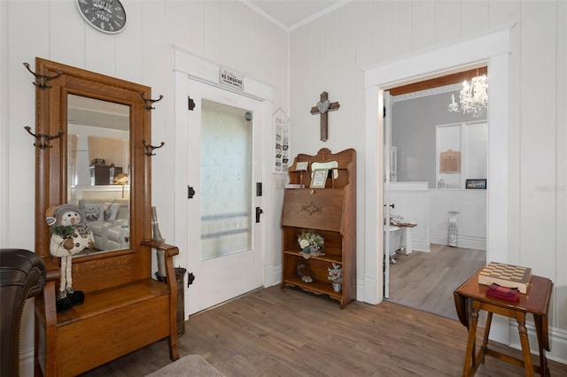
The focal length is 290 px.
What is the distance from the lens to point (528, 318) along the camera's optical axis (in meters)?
2.16

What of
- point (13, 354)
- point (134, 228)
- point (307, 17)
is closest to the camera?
point (13, 354)

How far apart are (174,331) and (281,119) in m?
2.50

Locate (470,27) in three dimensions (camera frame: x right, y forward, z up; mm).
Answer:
(1548, 2395, 1328)

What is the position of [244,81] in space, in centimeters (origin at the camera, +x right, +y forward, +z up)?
(-43, 314, 116)

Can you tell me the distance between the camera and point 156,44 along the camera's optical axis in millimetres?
2432

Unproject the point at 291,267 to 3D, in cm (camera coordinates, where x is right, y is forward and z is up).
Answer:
(10, 344, -94)

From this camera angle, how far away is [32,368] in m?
1.82

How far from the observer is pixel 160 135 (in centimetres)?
246

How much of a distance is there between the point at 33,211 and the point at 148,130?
94 centimetres

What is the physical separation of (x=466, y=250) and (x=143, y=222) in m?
5.62

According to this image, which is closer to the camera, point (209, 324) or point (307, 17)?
point (209, 324)

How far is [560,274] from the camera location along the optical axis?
206 cm

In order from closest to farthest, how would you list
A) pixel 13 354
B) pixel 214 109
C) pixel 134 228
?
pixel 13 354 → pixel 134 228 → pixel 214 109

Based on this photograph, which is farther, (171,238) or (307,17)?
(307,17)

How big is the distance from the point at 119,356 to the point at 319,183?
2211 mm

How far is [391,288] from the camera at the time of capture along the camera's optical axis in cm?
341

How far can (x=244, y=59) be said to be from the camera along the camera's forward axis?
316 cm

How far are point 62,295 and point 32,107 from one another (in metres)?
1.18

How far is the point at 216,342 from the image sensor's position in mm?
2250

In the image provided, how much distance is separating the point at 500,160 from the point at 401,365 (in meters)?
1.72

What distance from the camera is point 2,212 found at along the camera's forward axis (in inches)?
68.4

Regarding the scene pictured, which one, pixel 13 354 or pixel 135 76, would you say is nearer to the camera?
pixel 13 354
